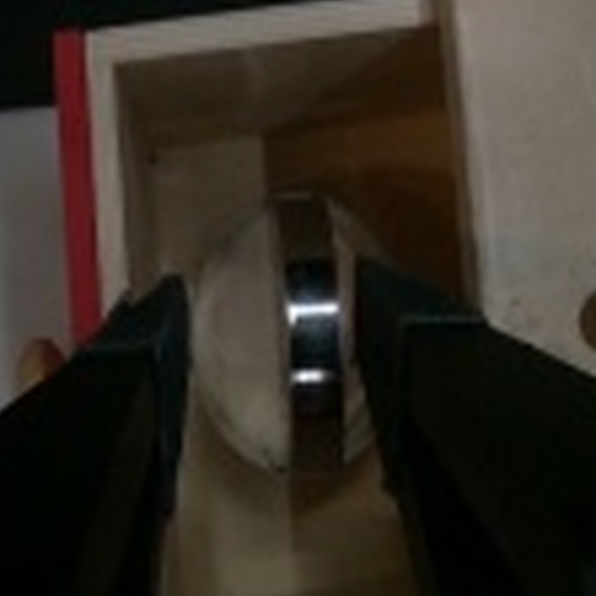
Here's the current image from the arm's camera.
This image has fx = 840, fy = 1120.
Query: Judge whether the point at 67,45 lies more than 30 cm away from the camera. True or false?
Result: false
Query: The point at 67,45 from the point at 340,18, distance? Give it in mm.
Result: approx 58 mm
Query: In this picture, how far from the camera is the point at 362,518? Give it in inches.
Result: Approximately 10.1 in.
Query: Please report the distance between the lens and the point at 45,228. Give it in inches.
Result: Around 10.3 in.
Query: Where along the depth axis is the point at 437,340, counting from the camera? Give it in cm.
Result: It's 11.2 cm away.
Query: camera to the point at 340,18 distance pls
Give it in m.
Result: 0.178 m, roughly.
